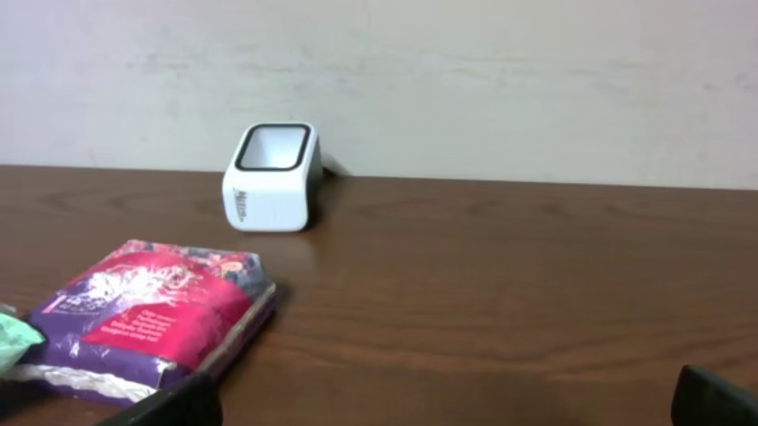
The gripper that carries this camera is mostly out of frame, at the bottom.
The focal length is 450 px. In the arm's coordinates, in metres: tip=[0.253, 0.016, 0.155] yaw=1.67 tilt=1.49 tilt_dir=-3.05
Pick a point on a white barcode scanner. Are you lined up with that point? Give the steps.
White barcode scanner: at (275, 168)
Where the gripper would land if lowered vertically: below the picture
Offset right in the picture: about -0.171 m
Offset up in the picture: about 0.378 m
Picture right, in the arm's axes = (cos(yaw), sin(yaw)) = (cos(1.67), sin(1.67)) = (-0.099, 0.995)
Picture up, in the arm's axes = (-sin(yaw), cos(yaw)) = (-0.995, -0.099)
Move = offset right * picture right + offset up * picture up = -0.171 * (-0.099, 0.995) + 0.378 * (-0.995, -0.099) = (-0.359, -0.208) m
Goal = tip + move = (0.253, 0.016) + (-0.359, -0.208) = (-0.106, -0.192) m
Length of the move = sqrt((-0.359)^2 + (-0.208)^2) = 0.415 m
Lined up (within 0.02 m)? 0.415 >= 0.02, so no
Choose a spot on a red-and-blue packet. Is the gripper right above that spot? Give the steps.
Red-and-blue packet: at (158, 314)
Where the gripper would land if lowered vertically: below the picture
Offset right in the picture: about -0.175 m
Offset up in the picture: about 0.156 m
Picture right, in the arm's axes = (cos(yaw), sin(yaw)) = (cos(1.67), sin(1.67)) = (-0.099, 0.995)
Picture up, in the arm's axes = (-sin(yaw), cos(yaw)) = (-0.995, -0.099)
Move = offset right * picture right + offset up * picture up = -0.175 * (-0.099, 0.995) + 0.156 * (-0.995, -0.099) = (-0.138, -0.190) m
Goal = tip + move = (0.253, 0.016) + (-0.138, -0.190) = (0.115, -0.174) m
Length of the move = sqrt((-0.138)^2 + (-0.190)^2) = 0.235 m
Lined up (within 0.02 m)? 0.235 >= 0.02, so no
